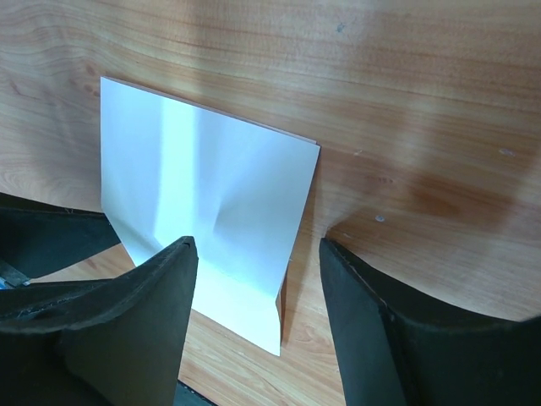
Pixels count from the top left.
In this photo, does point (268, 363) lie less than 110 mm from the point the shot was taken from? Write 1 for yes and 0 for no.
0
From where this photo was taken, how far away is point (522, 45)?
8.5 cm
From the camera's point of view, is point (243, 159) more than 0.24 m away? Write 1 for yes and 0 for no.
0
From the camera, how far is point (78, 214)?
19.7 cm
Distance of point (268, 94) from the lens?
12.6 cm
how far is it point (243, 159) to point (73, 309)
8.7 cm
